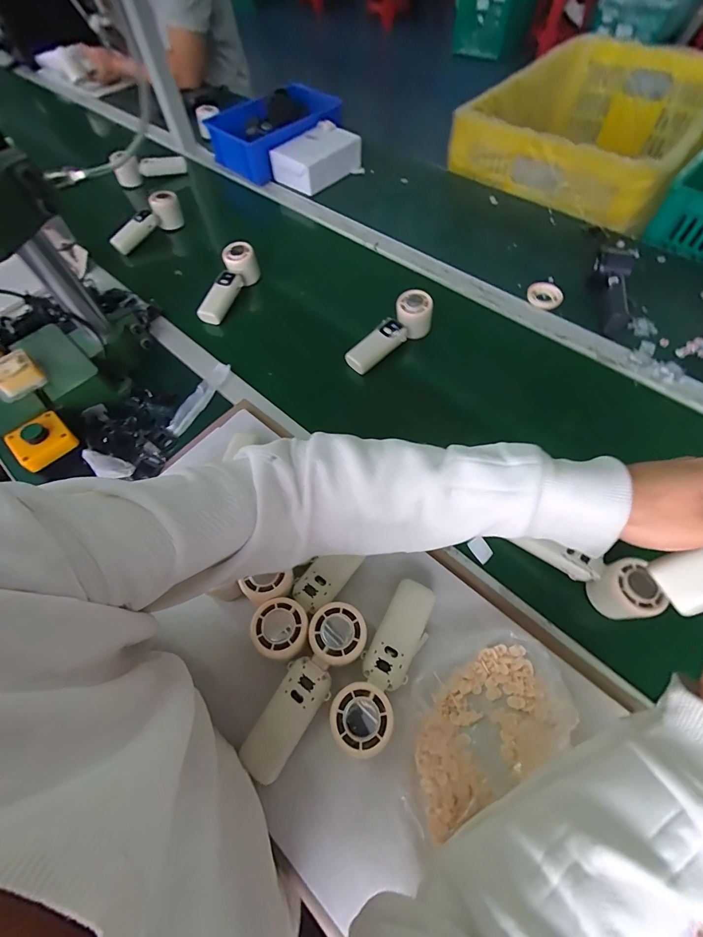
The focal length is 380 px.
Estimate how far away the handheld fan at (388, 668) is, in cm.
37.7
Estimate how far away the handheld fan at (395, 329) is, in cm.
61.8
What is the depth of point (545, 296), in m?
0.673
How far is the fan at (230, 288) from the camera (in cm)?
70.8
